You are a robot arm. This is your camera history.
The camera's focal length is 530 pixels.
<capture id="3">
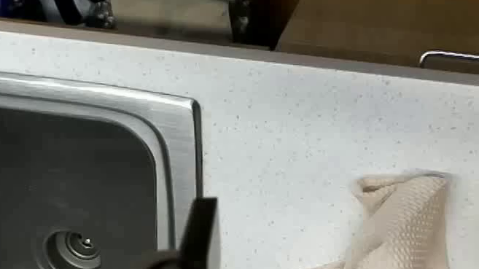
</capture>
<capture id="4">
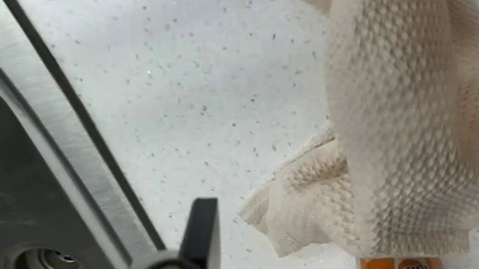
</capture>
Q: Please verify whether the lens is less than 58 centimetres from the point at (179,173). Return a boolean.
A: True
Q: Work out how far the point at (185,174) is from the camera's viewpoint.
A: Looks like 36.8 centimetres.
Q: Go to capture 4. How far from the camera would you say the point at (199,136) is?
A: It's roughly 35.2 centimetres from the lens.
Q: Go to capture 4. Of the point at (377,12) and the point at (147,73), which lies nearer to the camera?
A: That would be the point at (377,12).
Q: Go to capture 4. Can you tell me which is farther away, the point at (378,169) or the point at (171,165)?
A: The point at (171,165), I'd say.
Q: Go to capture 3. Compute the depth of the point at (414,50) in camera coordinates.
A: Roughly 71.2 centimetres.
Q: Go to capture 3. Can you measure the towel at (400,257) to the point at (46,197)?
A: Around 47.3 centimetres, point to point.
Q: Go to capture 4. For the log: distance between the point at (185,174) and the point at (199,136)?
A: Straight line: 3.2 centimetres.
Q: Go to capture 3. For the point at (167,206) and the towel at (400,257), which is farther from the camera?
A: The more distant is the point at (167,206).
